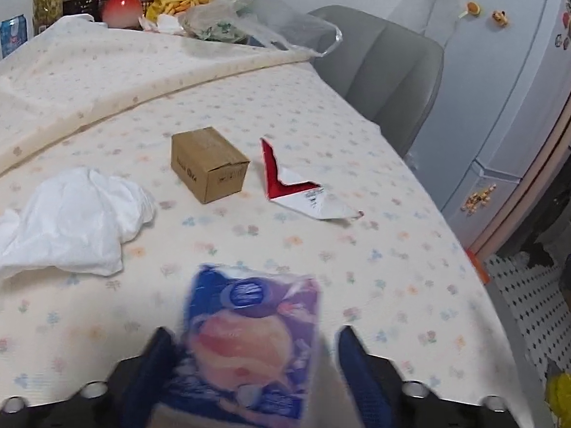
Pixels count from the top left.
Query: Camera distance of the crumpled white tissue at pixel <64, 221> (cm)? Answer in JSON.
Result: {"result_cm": 11.9}
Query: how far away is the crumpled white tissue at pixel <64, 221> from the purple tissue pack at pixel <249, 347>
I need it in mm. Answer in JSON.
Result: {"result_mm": 101}
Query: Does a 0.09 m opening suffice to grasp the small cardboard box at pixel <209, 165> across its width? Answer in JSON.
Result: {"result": true}
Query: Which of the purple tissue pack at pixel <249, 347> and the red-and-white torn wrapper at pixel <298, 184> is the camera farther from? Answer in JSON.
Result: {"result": "red-and-white torn wrapper"}
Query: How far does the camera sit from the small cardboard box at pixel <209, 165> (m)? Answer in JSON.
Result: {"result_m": 0.166}
